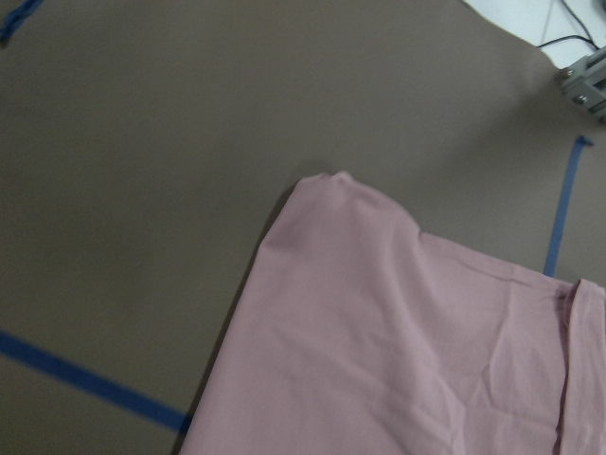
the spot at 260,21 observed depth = 31.3 centimetres
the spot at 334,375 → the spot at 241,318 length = 6.6 centimetres
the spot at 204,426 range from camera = 23.1 centimetres
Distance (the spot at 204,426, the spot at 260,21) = 26.5 centimetres
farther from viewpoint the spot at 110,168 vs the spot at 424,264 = the spot at 424,264
